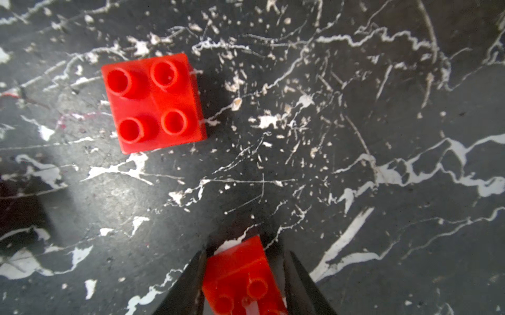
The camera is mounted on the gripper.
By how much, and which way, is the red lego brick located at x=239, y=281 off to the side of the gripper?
0.3 cm left
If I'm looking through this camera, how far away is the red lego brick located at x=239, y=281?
8.0 cm
